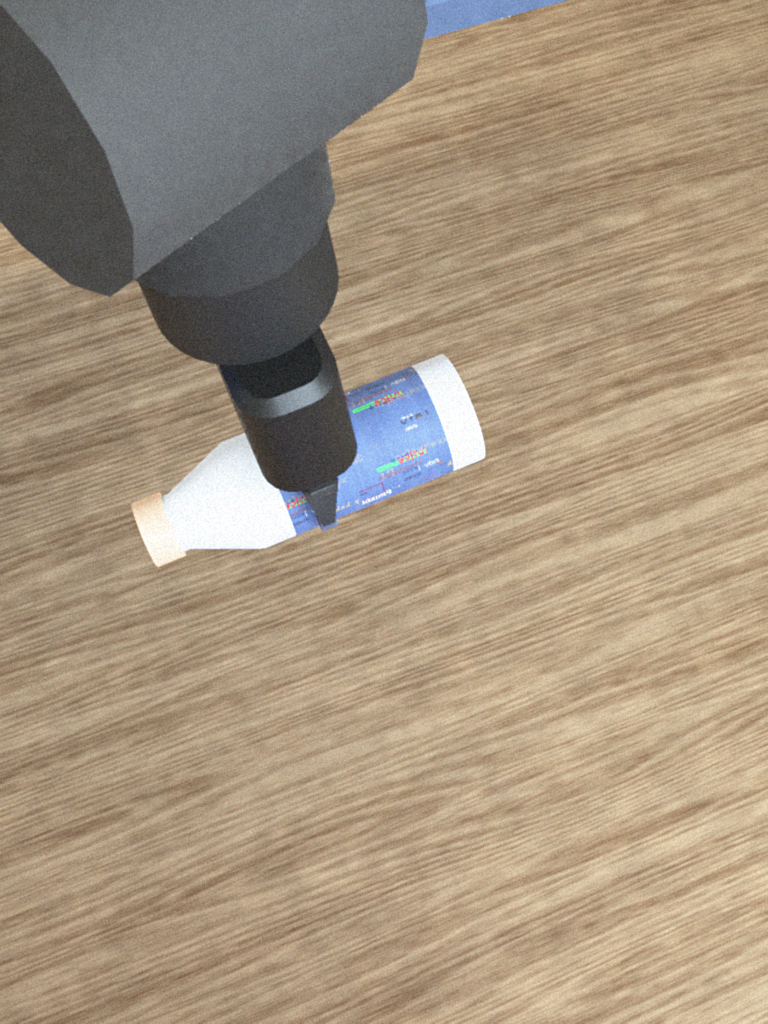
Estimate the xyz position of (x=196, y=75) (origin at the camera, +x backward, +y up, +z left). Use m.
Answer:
(-0.335, 0.109, 0.047)

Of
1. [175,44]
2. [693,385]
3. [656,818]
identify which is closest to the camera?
[175,44]

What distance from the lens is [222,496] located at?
0.57 metres

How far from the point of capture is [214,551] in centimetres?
152.9

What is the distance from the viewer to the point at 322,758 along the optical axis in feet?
4.58

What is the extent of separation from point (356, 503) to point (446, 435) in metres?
0.05

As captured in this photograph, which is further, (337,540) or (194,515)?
(337,540)

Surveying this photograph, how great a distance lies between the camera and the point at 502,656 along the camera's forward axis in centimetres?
146.0

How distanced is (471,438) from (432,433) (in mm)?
18

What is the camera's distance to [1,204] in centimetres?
39.6

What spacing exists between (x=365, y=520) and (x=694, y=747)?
1.460 ft

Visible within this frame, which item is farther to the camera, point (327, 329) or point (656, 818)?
point (327, 329)

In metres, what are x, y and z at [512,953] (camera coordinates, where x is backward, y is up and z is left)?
(-1.290, -0.424, -0.124)

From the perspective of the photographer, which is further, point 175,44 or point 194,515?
point 194,515

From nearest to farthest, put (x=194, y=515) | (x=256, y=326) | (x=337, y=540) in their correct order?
(x=256, y=326) → (x=194, y=515) → (x=337, y=540)

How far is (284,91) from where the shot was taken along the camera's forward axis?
0.36 meters

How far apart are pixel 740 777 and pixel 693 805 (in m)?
0.06

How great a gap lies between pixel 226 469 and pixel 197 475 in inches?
0.62

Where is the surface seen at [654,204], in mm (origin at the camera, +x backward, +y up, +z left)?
(-1831, 420, -369)

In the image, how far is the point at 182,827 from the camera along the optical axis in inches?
53.32

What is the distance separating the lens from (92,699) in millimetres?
1429

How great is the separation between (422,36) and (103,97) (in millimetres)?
110

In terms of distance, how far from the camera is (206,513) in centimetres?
57.2
